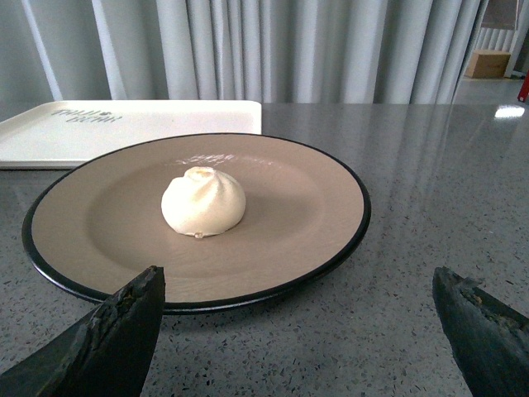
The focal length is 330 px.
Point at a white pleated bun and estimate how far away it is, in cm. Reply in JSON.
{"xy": [203, 202], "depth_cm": 21.8}
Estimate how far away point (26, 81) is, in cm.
66.3
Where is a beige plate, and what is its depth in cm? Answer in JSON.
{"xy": [314, 191], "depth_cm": 26.0}
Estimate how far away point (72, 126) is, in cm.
51.5
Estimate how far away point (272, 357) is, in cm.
17.2
